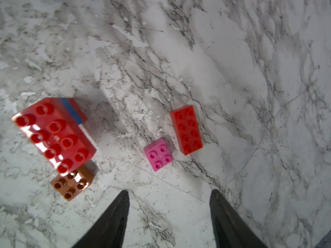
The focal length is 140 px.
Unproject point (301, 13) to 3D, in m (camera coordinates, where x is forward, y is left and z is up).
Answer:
(0.253, -0.264, 0.200)

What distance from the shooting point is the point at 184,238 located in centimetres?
25.2

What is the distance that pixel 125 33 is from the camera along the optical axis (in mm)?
182

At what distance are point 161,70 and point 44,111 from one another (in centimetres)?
14.0

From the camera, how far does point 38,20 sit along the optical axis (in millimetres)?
157

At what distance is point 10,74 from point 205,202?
320 mm

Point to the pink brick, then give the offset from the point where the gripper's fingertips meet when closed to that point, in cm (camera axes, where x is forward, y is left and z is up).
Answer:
[158, 154], offset (10.0, 1.4, 0.8)

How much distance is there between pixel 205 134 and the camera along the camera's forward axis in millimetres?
235

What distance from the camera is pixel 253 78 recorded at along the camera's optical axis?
0.24 metres

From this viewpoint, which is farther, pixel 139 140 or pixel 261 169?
pixel 261 169

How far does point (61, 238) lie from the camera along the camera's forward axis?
0.646ft

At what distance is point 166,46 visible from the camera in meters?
0.20

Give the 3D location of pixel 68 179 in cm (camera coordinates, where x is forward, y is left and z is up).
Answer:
(16.7, 11.2, -6.0)

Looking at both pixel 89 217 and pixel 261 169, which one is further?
pixel 261 169

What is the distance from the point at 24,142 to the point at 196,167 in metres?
0.23

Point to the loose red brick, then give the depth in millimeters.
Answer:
(186, 130), 200 millimeters

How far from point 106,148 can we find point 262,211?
34.0cm

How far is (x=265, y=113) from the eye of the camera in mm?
263

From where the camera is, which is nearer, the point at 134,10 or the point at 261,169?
the point at 134,10
